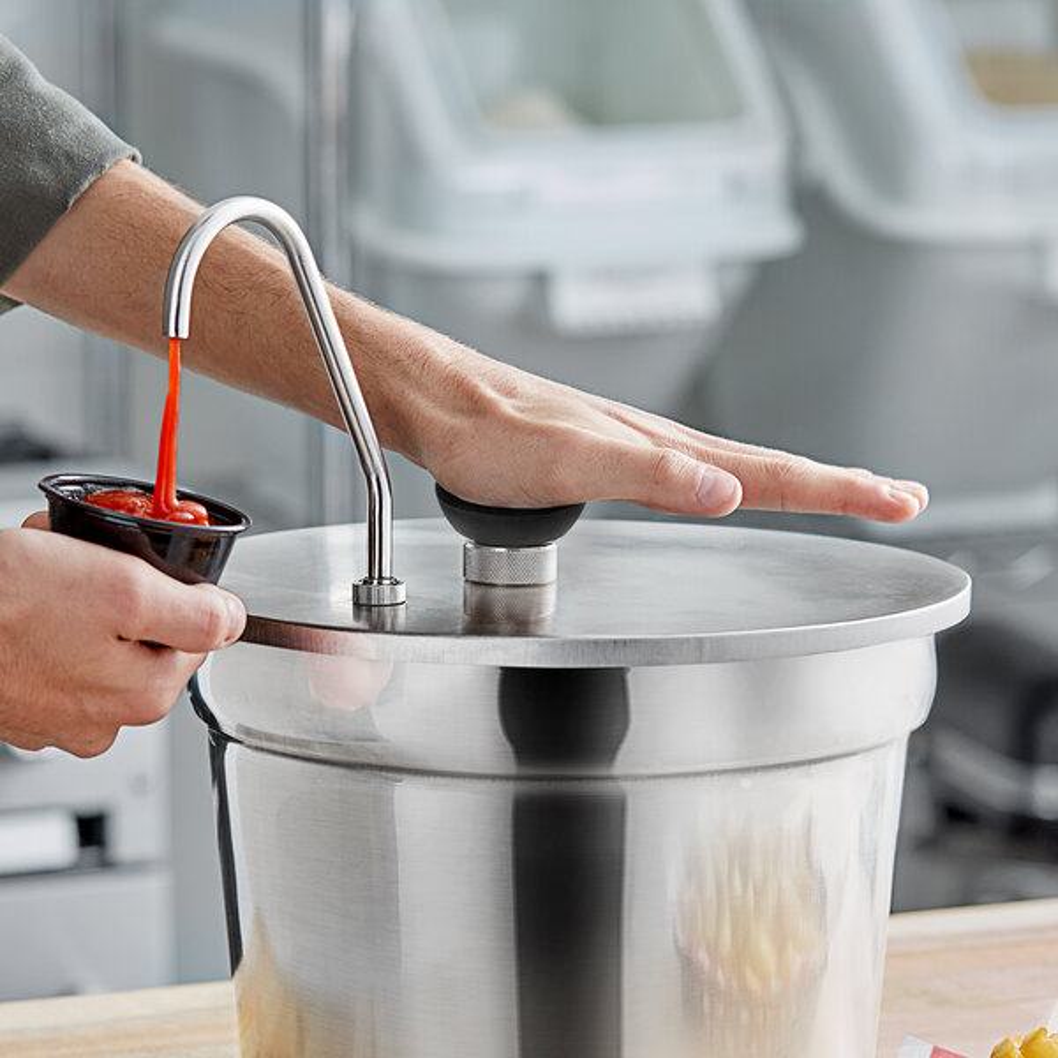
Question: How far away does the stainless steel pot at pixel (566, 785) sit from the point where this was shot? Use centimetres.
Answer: It's roughly 95.0 cm from the lens.

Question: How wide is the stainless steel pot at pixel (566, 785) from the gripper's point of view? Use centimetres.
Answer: I'd estimate 24.1 cm.

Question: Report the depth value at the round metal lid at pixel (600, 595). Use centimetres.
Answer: 100.9 cm or so.

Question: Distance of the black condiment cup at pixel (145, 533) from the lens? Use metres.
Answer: Maybe 0.941 m.

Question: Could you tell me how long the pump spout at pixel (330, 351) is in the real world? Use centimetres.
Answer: Probably 15.6 cm.

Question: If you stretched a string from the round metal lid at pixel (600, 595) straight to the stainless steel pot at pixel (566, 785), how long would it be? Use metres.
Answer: Around 0.089 m.

